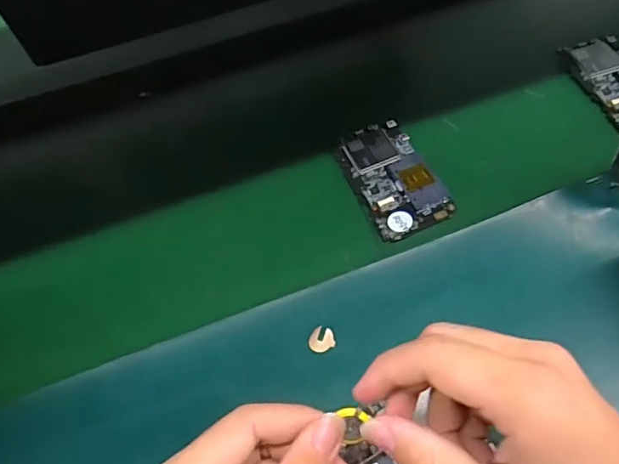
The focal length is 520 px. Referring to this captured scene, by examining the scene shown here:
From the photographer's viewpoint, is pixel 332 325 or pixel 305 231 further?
pixel 305 231

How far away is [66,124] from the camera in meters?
0.623

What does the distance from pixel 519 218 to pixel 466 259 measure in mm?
53

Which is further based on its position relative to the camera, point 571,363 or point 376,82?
point 376,82

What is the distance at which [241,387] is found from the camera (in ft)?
1.217

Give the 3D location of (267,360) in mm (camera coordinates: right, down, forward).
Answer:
(-28, 89, 374)

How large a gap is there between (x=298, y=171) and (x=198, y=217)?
95 mm

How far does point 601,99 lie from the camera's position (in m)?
0.454

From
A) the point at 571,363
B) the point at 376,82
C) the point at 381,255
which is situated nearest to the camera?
the point at 571,363

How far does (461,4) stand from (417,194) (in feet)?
1.232

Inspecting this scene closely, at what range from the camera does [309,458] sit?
0.236 m

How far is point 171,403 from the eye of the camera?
375 mm

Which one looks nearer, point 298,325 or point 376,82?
point 298,325

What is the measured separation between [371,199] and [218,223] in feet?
0.428

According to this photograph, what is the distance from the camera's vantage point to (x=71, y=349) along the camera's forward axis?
0.412 meters

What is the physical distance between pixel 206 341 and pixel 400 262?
0.489 feet

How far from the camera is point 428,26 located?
674mm

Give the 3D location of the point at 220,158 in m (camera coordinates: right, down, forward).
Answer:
(-0.115, -0.098, 0.715)

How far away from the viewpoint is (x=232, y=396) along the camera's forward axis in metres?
0.370

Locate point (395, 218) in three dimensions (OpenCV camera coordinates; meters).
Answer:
(0.071, -0.011, 0.423)

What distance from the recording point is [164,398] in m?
0.377

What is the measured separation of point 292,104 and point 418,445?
1.783 ft

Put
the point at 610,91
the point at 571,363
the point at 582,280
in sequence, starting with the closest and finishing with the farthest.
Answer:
1. the point at 571,363
2. the point at 582,280
3. the point at 610,91
